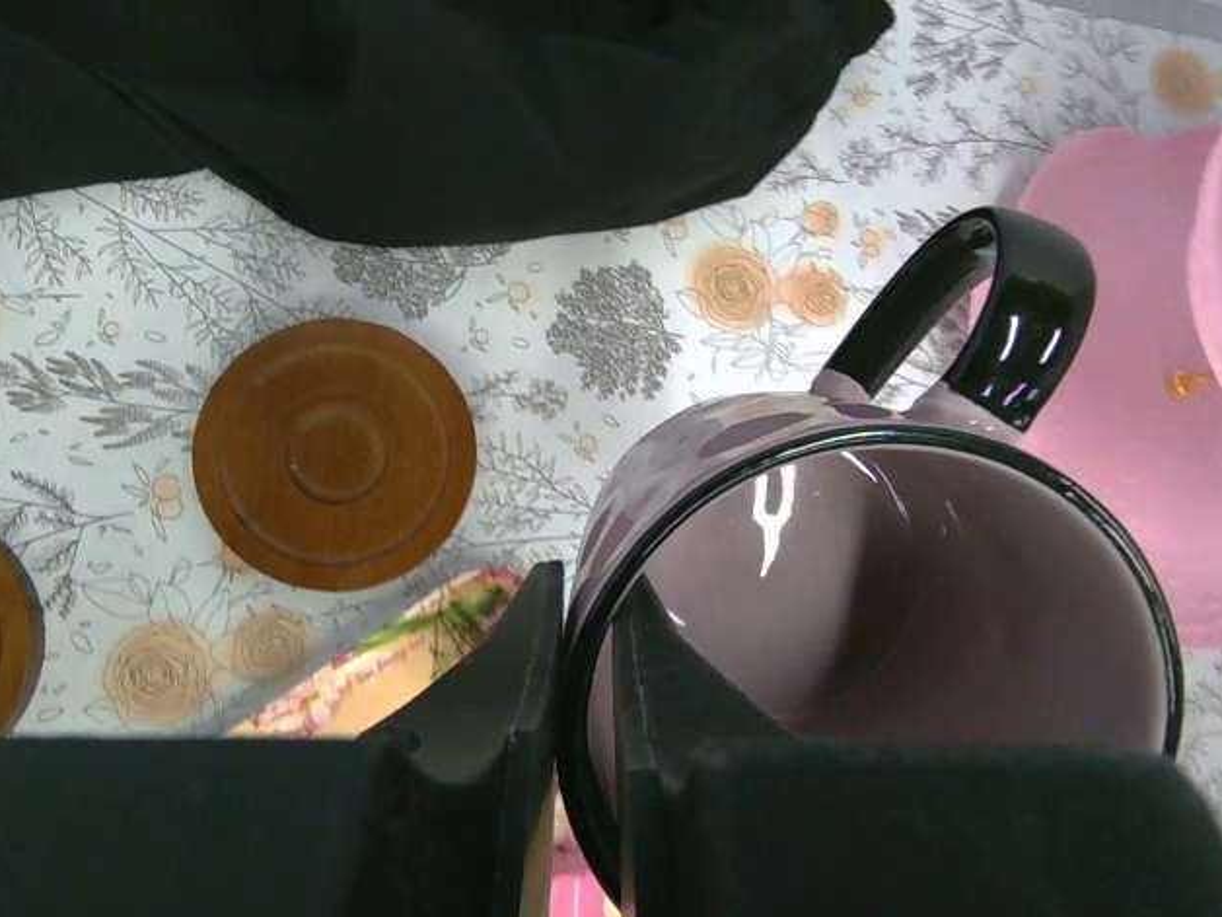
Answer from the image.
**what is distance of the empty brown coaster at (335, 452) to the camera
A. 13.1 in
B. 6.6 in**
A.

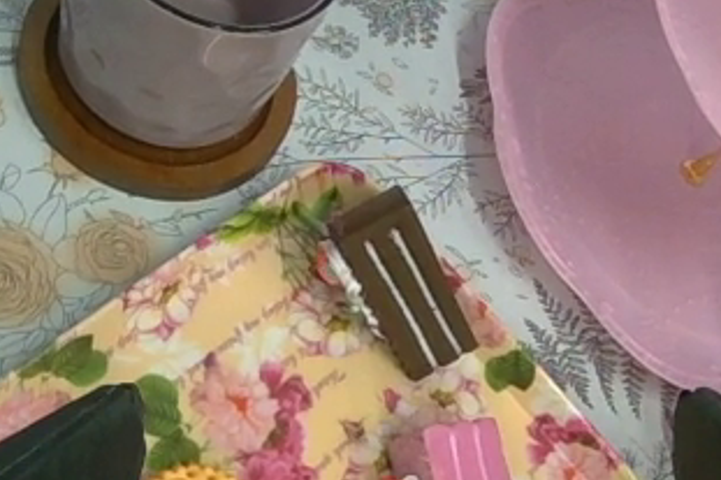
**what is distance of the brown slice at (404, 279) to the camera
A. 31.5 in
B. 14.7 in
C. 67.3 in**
B.

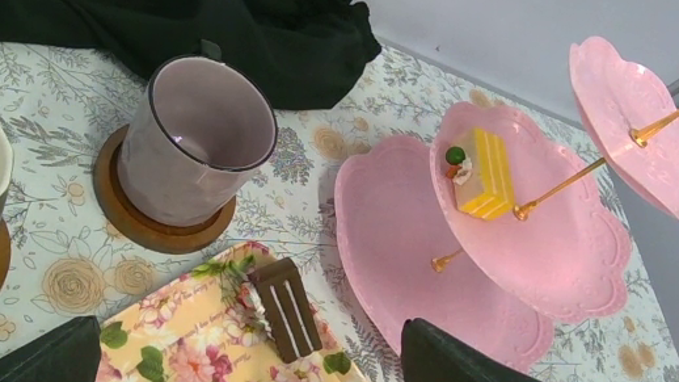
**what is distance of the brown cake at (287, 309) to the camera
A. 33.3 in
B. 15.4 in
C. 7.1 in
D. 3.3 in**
B.

